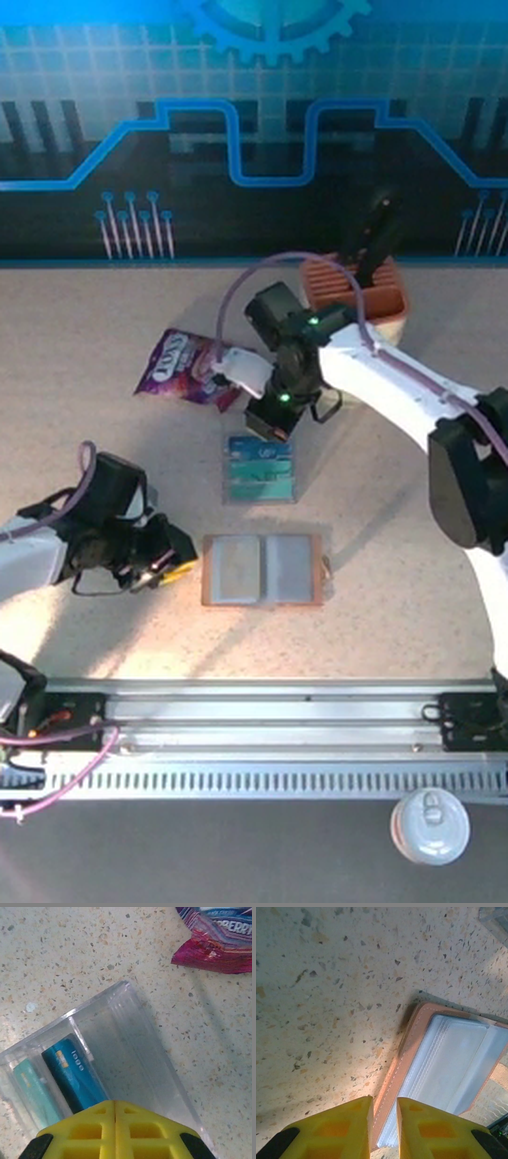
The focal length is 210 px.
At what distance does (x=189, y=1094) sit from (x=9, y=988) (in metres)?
0.16

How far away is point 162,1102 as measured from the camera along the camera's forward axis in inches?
6.33

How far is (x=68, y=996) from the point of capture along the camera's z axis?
0.16m

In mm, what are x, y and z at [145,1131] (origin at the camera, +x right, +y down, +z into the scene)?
(7, 34, 71)

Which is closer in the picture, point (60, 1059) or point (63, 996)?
point (60, 1059)

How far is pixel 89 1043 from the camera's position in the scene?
16.0 centimetres

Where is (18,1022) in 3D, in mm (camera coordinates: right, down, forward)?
(-87, -9, 161)

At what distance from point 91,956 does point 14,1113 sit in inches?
5.70

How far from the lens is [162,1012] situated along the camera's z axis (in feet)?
0.51

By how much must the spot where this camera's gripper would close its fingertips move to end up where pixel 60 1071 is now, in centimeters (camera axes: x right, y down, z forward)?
(-3.3, -1.4, 2.3)

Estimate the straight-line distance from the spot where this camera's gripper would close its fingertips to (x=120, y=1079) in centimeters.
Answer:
6.8

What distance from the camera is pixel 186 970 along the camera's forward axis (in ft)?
0.50

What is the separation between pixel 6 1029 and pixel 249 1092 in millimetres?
196

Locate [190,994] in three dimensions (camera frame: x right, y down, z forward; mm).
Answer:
(47, -28, 154)

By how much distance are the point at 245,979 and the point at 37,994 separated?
156mm

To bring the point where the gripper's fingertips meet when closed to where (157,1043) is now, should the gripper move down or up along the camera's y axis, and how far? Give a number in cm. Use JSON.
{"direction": "up", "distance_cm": 2.7}

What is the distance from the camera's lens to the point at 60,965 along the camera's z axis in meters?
0.16

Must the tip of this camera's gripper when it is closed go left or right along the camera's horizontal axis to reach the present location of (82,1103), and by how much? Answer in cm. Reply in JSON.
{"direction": "left", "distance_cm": 2.0}

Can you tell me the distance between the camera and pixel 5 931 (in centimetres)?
15.6

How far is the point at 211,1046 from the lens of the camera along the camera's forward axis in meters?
0.16

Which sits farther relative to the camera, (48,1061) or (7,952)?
(7,952)

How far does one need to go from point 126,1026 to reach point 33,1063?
0.07 m

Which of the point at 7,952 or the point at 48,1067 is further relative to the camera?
the point at 7,952

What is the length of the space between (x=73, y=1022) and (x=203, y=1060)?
103 millimetres

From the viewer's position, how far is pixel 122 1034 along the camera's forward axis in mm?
158
